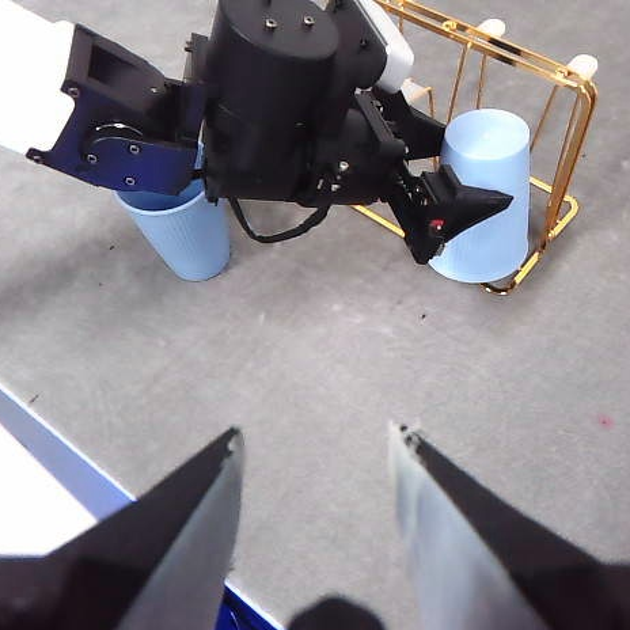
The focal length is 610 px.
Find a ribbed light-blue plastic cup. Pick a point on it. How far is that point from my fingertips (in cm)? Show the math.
Where the fingertips would meet: at (326, 441), depth ~ 13.4 cm
Ribbed light-blue plastic cup: at (486, 141), depth ~ 40.3 cm
Forward = object depth - fingertip depth = 40.3 - 13.4 = 26.9 cm
Right of the fingertips ~ 10.5 cm
Down from the fingertips ~ -14.5 cm
Distance = sqrt(forward**2 + right**2 + down**2) = sqrt(26.9**2 + 10.5**2 + (-14.5)**2) = 32.3 cm
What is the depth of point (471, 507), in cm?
9.5
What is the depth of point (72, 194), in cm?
61.5
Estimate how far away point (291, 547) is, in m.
0.431
